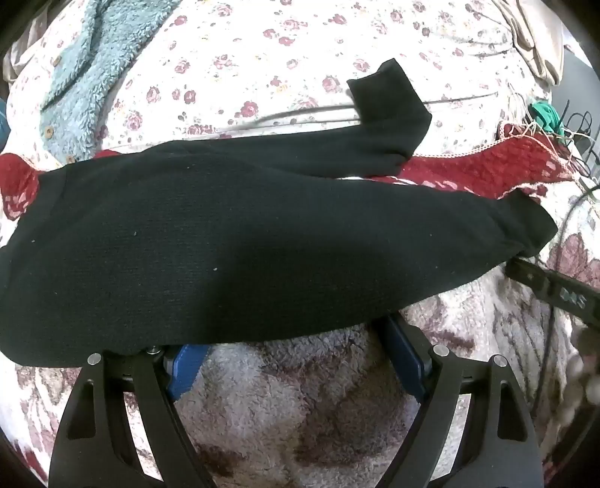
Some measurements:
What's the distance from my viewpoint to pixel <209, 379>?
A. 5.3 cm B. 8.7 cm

B

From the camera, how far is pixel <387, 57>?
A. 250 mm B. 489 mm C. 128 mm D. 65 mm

A

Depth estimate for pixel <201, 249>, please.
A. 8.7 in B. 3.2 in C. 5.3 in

B

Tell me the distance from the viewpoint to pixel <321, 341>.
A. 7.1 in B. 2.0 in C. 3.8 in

C

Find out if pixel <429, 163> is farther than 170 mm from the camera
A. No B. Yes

B

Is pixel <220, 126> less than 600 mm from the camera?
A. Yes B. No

A

